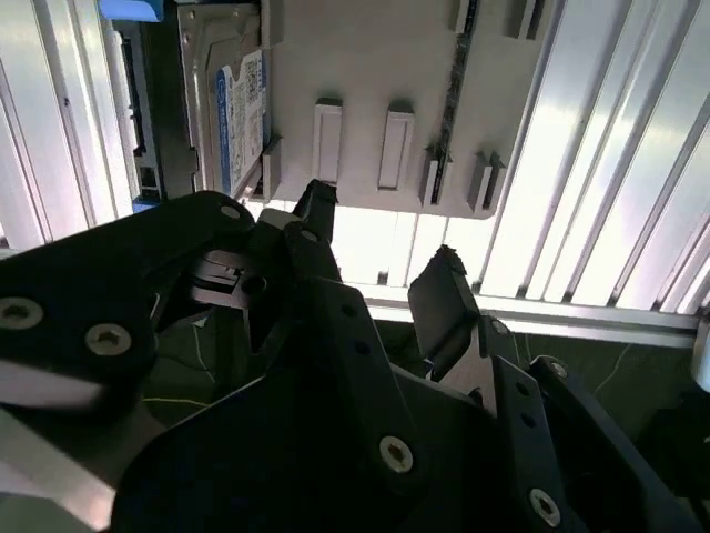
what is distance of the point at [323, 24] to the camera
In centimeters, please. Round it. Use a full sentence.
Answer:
The camera sees the point at [323, 24] at a depth of 27 cm.
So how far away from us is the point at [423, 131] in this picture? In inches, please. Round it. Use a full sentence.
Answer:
From the lens, the point at [423, 131] is about 12 in away.
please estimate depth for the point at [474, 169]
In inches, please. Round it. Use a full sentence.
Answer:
From the viewpoint of this photo, the point at [474, 169] is 12 in away.
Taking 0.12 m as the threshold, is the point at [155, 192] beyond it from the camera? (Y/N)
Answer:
Y
